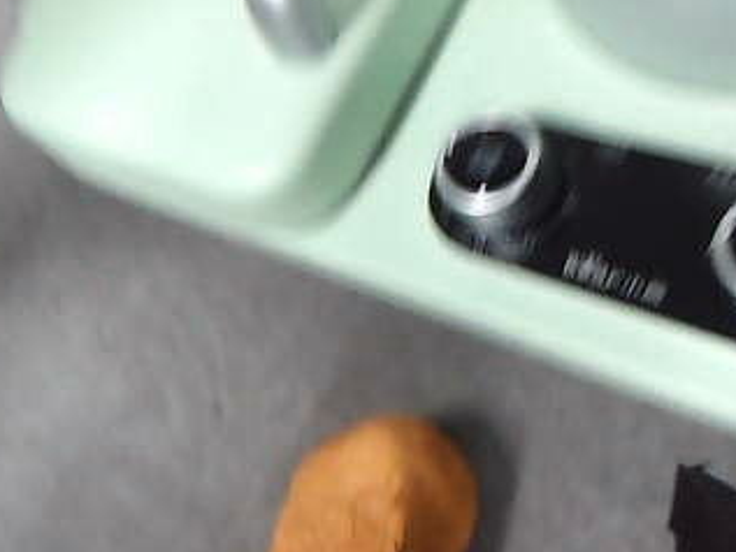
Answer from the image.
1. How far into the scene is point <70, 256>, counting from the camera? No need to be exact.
Depth: 0.48 meters.
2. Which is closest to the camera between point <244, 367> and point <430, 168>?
It looks like point <430, 168> is nearer.
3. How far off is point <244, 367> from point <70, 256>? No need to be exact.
They're about 0.12 meters apart.
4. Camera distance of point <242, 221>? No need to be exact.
Roughly 0.37 meters.
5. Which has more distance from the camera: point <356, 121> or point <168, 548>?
Farther: point <168, 548>
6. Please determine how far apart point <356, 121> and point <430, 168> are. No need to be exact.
Around 0.03 meters, point to point.
